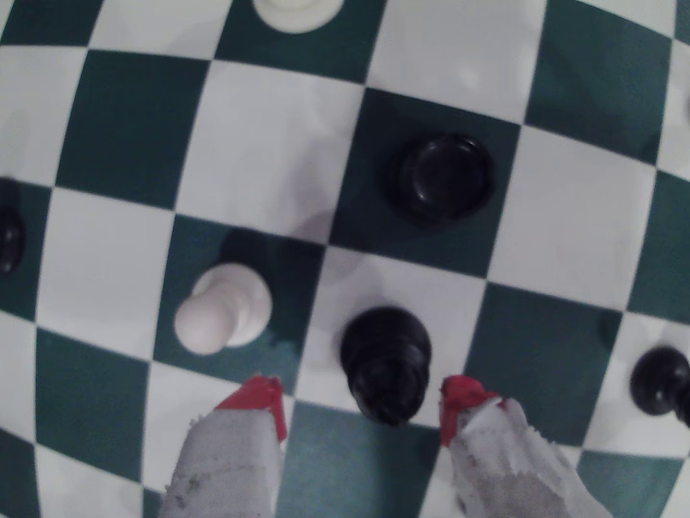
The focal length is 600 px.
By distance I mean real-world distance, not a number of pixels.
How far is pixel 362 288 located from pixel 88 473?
9.4 cm

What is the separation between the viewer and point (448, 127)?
12.9 cm

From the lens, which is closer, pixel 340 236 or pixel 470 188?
pixel 470 188

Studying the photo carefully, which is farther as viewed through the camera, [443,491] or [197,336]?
[443,491]

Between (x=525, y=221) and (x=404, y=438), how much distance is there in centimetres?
5.9

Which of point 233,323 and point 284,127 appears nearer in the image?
point 233,323

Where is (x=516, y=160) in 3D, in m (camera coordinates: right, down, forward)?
(0.039, -0.023, 0.129)

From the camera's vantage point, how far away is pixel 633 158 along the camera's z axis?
12.8cm

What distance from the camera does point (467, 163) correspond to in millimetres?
97

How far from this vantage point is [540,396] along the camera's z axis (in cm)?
13.4

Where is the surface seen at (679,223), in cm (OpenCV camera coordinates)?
(8.4, -0.9, 12.9)

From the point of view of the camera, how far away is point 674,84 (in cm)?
12.5

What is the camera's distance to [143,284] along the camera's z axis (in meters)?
0.135

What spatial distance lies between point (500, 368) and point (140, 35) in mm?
120

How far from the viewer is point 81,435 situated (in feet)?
0.459

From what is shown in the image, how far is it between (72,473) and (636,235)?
0.165 metres

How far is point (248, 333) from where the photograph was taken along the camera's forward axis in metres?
0.129

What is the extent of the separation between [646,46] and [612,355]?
80 millimetres

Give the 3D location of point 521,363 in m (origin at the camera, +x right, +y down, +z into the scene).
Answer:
(0.041, 0.025, 0.134)

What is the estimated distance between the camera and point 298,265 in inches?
5.25

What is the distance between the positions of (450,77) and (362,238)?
0.042 m
